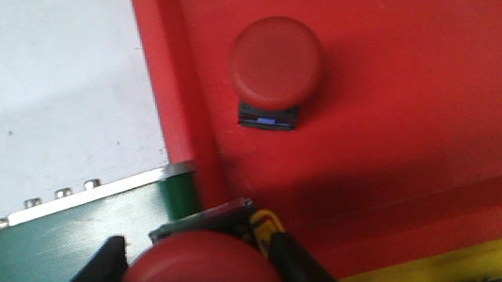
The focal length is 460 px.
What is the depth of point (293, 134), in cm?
25.3
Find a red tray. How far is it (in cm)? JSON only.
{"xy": [384, 179], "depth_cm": 24.4}
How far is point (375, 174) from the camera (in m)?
0.245
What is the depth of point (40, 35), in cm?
28.5
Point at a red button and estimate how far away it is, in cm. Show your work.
Position in the image: (277, 52)
Edges: (275, 17), (275, 110)
Size in the image = 110 - 17 = 93 px
True size ≈ 3.8 cm
Distance = focal length × true size / size in the image = 460 × 3.8 / 93 = 18.8 cm
